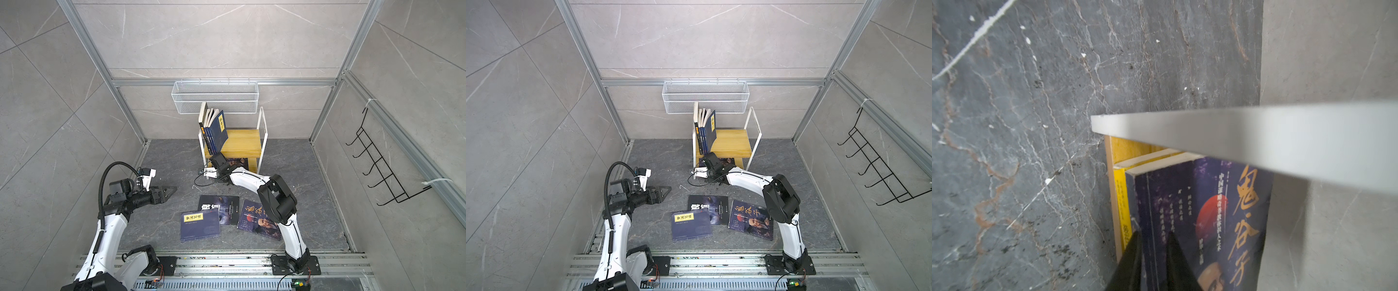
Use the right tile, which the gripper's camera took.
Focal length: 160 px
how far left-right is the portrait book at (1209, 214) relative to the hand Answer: Right 3.5 centimeters.
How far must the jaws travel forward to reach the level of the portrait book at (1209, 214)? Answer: Around 1.8 centimeters.
